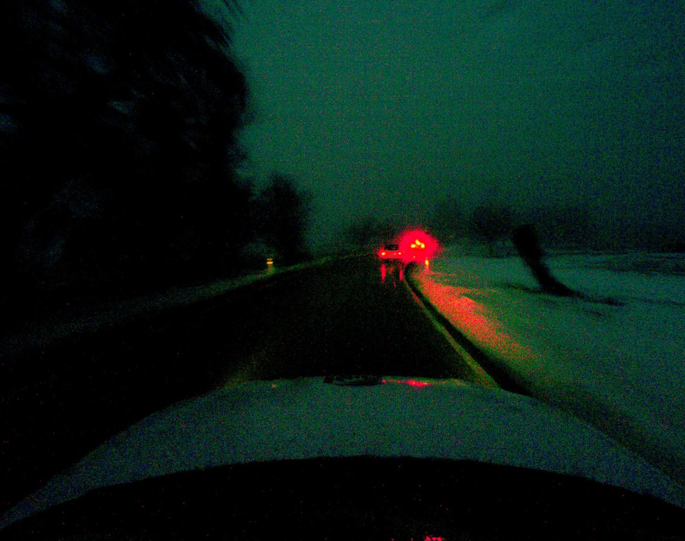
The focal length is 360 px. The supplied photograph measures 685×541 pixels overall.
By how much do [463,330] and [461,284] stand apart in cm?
509

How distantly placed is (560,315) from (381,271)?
19.9m

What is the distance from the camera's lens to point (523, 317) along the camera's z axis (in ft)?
21.6

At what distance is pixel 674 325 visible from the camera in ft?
20.8

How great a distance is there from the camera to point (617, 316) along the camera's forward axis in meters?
7.07

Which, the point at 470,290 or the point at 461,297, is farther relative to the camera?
the point at 470,290

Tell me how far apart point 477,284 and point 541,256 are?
2340 millimetres

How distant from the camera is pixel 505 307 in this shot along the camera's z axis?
7.50 m

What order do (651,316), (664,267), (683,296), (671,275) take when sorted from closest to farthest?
(651,316) → (683,296) → (671,275) → (664,267)

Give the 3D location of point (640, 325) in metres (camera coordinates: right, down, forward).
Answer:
(5.22, 0.94, 6.27)

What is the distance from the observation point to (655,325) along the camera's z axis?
6253 millimetres

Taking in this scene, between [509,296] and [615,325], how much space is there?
2735 mm

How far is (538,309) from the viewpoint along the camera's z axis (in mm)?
7505

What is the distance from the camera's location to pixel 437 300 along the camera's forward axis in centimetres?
927

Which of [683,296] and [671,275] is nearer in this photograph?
[683,296]

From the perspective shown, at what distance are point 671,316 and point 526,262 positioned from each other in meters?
3.54

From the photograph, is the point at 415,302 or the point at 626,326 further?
the point at 415,302

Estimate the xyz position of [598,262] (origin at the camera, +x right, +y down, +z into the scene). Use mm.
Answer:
(15591, -508, 21484)

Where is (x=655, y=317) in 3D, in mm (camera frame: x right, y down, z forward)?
(6023, 870, 6875)

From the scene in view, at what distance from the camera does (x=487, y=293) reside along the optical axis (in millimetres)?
9459

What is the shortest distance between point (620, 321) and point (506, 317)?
7.44ft

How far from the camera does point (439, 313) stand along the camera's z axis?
7742 millimetres

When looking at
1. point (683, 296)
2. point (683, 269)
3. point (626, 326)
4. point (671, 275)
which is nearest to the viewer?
point (626, 326)
